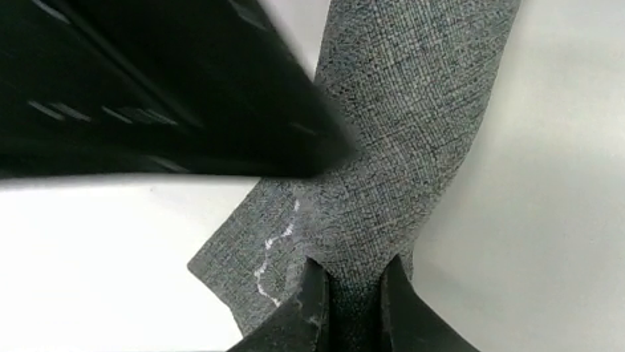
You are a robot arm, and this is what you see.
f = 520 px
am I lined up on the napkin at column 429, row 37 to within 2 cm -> No.
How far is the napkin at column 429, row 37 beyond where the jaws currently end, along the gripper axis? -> 3.4 cm.
